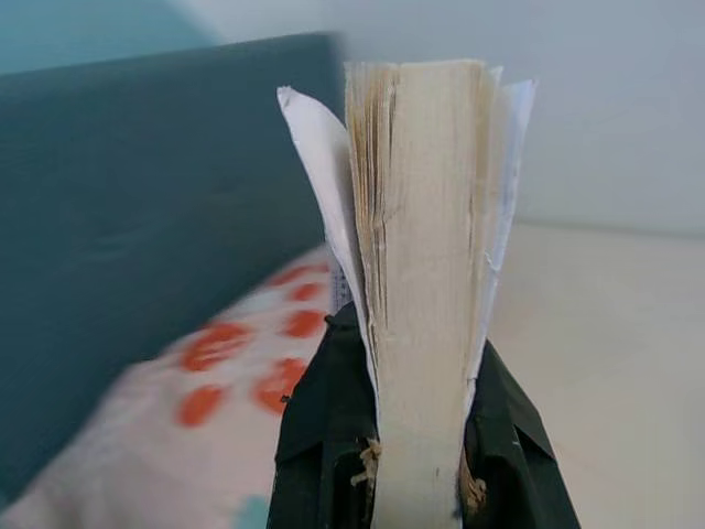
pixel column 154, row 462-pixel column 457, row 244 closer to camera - Pixel column 457, row 244
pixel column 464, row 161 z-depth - 74 mm
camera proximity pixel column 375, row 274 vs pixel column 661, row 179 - Pixel column 375, row 274
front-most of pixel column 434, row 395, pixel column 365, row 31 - Pixel column 434, row 395
